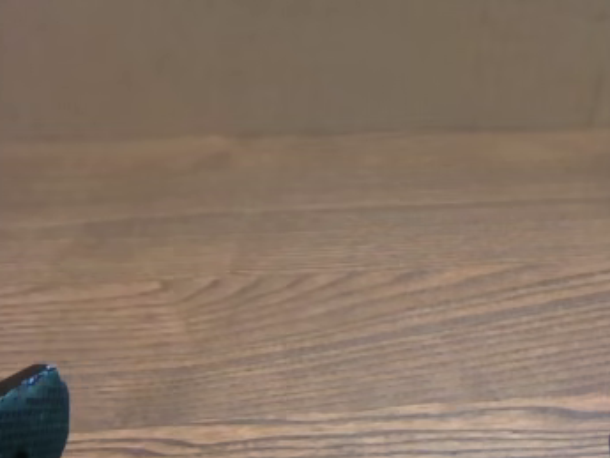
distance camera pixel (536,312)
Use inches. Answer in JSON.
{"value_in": 14.5}
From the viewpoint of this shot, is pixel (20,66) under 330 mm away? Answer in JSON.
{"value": false}
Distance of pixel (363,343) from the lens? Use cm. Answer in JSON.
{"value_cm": 35.0}
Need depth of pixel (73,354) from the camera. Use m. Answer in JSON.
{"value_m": 0.350}
